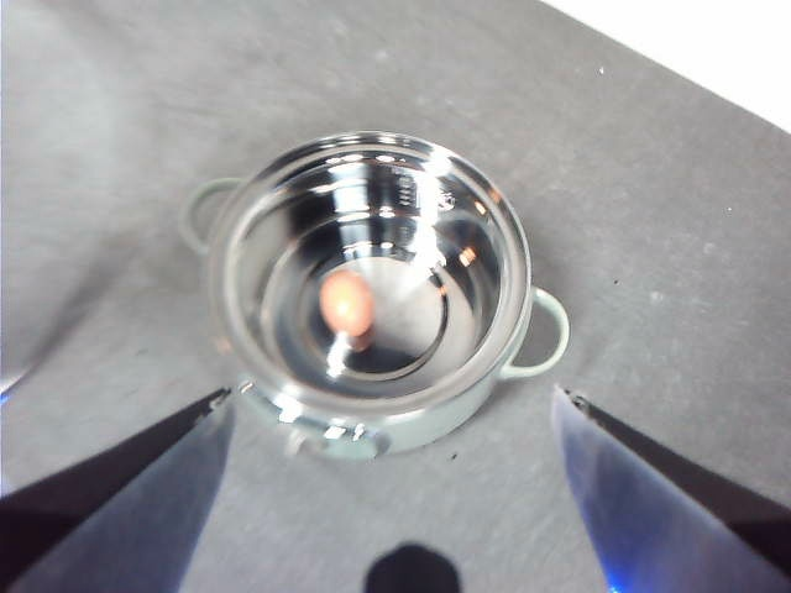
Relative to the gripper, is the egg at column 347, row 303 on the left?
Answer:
Yes
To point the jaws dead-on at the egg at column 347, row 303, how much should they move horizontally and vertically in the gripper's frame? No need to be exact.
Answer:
2 inches left; 4 inches down.
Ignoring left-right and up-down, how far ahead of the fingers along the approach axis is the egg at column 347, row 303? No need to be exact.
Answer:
12 inches forward.
